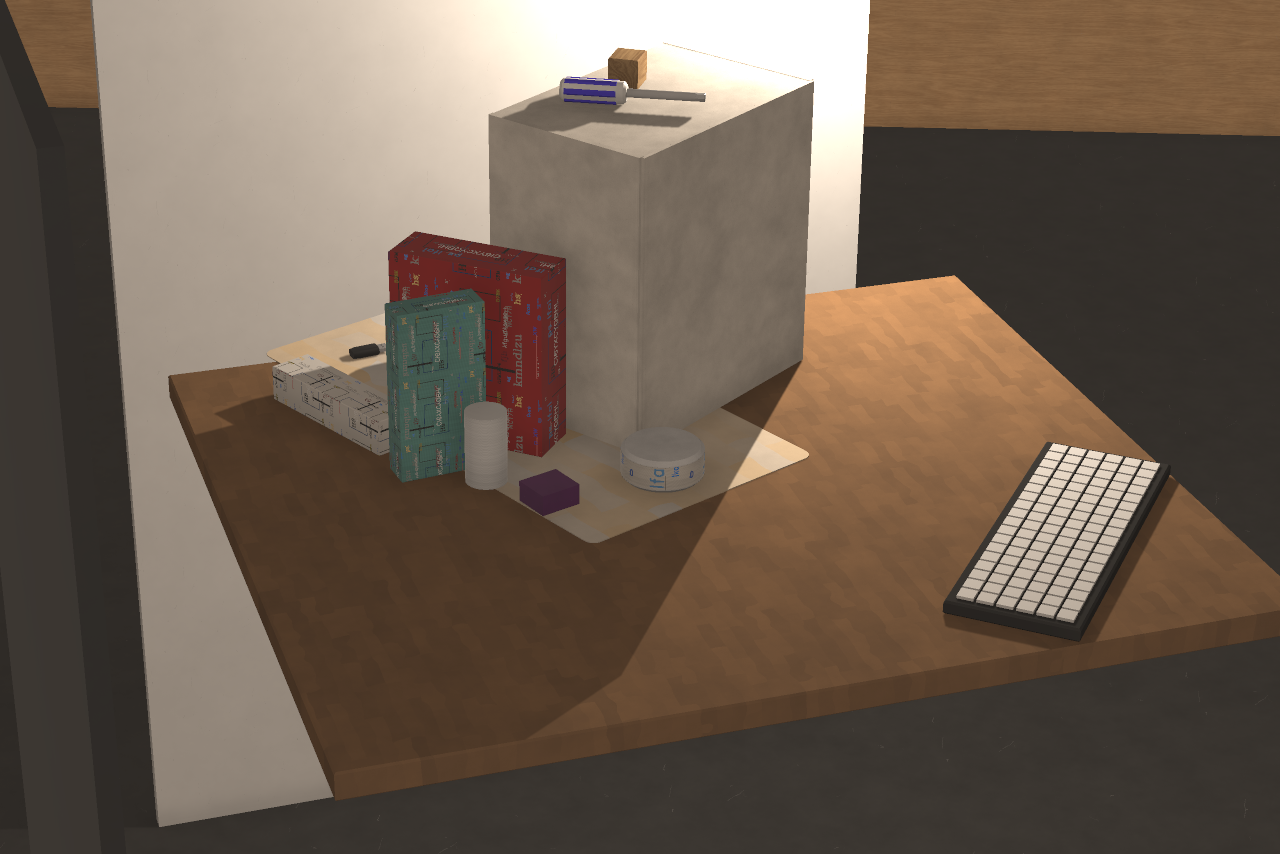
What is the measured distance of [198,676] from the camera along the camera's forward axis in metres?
3.54

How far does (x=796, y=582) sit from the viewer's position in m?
2.60

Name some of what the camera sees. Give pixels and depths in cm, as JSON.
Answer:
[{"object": "block", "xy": [549, 492], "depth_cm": 271.2}]

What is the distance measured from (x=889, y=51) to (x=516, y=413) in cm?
326.4

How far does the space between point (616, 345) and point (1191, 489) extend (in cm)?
193.9

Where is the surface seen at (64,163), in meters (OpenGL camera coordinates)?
(-0.415, 0.190, -1.995)

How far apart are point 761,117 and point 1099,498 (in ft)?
1.71

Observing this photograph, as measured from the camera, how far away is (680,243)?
2.79 meters

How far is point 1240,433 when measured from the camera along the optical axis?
4.68m

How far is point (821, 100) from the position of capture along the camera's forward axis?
346.5 cm

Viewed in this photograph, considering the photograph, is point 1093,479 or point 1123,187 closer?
point 1093,479

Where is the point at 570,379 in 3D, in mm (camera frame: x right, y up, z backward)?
(-72, 49, -2858)

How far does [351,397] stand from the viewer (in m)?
2.86

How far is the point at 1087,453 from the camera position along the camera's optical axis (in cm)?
282.0

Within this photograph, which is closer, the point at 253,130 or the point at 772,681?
the point at 772,681

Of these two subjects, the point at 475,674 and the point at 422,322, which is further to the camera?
the point at 422,322

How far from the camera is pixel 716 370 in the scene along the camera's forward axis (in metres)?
2.91

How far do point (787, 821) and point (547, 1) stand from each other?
1.13 metres
